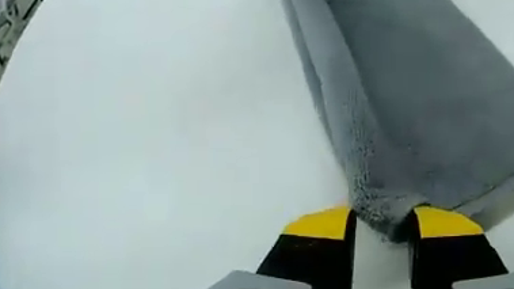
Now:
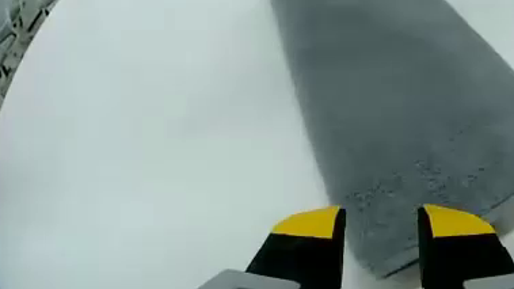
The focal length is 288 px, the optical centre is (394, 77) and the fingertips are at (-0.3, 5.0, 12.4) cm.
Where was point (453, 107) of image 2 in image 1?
[445, 94]
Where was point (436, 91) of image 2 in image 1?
[428, 77]
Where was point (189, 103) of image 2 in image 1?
[186, 89]
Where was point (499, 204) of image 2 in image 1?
[490, 191]
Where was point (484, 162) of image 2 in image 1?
[476, 149]
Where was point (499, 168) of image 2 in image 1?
[491, 156]
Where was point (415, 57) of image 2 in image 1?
[409, 44]
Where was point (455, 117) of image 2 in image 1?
[448, 104]
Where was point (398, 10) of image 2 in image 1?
out of view
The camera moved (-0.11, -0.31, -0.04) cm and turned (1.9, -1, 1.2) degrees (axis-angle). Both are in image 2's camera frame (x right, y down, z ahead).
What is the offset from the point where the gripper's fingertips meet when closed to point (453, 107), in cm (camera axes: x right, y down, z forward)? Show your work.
In image 1: (445, 94)
Lens distortion: small
With the camera's turn undone = (445, 94) rotated by (-1.9, 1, -1.2) degrees = (451, 103)
Shift in y = 103 - 107 = -4 px, too small to triangulate
Depth by eye ~ 21.7 cm
Right of the camera = (x - centre x) * depth / focal length = (453 - 394) * 21.7 / 288 = 4.4 cm
Down from the camera = (y - centre y) * depth / focal length = (107 - 77) * 21.7 / 288 = 2.3 cm
Offset = (right, down, depth) - fingertips = (4.4, 2.3, 21.7) - (-0.3, 5.0, 12.4) = (4.7, -2.7, 9.3) cm
Between the fingers? no
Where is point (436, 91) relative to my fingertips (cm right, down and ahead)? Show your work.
In image 1: (428, 77)
Lens distortion: small
With the camera's turn undone = (428, 77) rotated by (-1.9, 1, -1.2) degrees = (433, 86)
Shift in y = 86 - 91 = -5 px, too small to triangulate
Depth by eye ~ 22.8 cm
Right of the camera = (x - centre x) * depth / focal length = (436 - 394) * 22.8 / 288 = 3.3 cm
Down from the camera = (y - centre y) * depth / focal length = (91 - 77) * 22.8 / 288 = 1.1 cm
Offset = (right, down, depth) - fingertips = (3.3, 1.1, 22.8) - (-0.3, 5.0, 12.4) = (3.6, -3.9, 10.4) cm
Between the fingers? no
